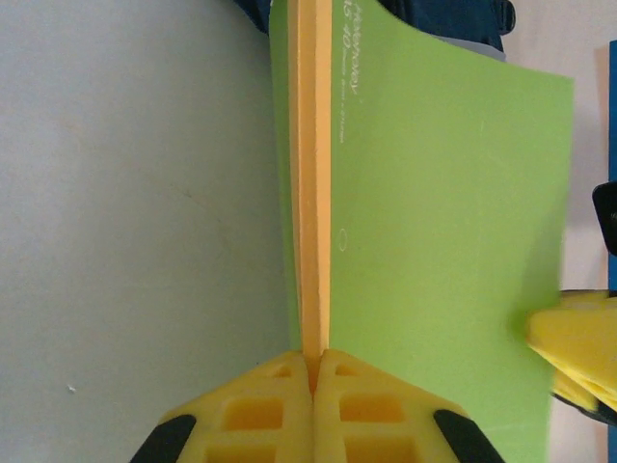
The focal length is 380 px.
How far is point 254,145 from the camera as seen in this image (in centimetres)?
17.1

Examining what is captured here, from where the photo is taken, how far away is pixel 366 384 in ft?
0.241

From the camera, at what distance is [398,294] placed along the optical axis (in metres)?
0.136

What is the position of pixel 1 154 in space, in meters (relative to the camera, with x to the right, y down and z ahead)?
(-0.082, -0.020, 0.100)

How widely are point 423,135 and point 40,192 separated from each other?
0.406 feet

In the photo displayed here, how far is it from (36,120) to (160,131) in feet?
0.125

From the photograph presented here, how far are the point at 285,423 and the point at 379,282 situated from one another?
77 mm

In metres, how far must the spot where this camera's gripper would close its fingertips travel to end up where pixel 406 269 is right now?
0.058

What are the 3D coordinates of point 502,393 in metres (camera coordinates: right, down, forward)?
(0.083, 0.070, 0.161)

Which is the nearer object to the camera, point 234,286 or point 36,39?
point 36,39

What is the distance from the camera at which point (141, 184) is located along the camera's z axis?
13.0 centimetres

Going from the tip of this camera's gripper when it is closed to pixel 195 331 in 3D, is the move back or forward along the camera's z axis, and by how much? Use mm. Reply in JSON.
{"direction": "forward", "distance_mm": 53}

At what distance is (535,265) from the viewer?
16.6cm

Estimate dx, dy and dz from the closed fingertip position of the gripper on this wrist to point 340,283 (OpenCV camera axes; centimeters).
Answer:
(0.9, -1.7, 3.2)

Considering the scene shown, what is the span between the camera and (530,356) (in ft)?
0.546

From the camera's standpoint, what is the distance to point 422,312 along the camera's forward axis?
140 millimetres

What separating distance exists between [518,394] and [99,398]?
0.544 ft

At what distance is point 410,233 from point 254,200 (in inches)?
2.82

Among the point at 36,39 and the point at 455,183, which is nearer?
the point at 36,39

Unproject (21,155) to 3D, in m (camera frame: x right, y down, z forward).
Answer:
(-0.079, -0.020, 0.103)

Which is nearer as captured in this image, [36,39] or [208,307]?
[36,39]

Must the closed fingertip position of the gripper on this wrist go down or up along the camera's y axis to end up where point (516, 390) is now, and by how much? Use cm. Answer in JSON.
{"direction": "down", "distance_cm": 3.6}

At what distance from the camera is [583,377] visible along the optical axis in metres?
0.139

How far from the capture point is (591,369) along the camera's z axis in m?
0.132

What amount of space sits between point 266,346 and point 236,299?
3.1cm
